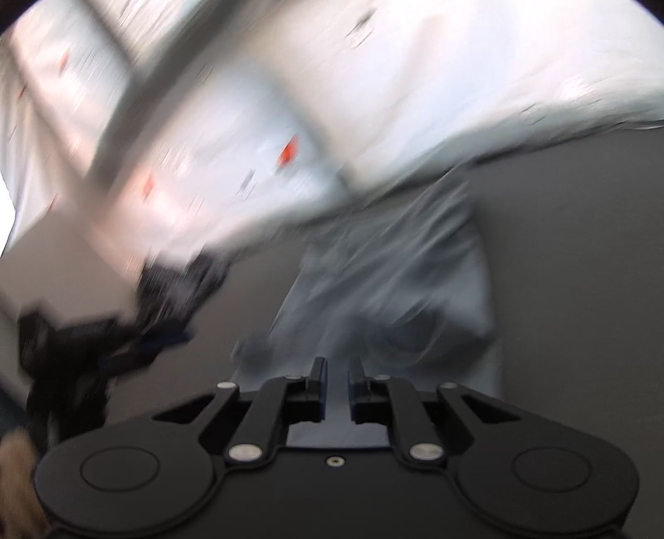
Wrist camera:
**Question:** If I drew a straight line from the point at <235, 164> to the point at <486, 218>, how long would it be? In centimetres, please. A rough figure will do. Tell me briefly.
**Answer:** Roughly 53 cm in a straight line.

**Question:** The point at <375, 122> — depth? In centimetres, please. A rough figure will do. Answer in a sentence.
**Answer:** The camera is 48 cm from the point at <375, 122>.

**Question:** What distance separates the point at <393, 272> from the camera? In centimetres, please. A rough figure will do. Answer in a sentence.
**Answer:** I'd say 32 cm.

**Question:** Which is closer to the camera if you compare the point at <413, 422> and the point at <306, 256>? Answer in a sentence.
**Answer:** The point at <413, 422> is nearer.

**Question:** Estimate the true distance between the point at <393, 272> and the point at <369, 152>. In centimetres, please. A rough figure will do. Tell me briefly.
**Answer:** Approximately 31 cm.

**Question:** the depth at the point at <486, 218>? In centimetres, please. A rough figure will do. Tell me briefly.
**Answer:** About 35 cm.

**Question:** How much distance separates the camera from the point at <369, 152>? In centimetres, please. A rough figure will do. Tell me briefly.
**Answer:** Roughly 53 cm from the viewpoint.

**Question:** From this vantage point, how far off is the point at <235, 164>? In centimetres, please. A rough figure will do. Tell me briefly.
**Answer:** Roughly 62 cm from the viewpoint.

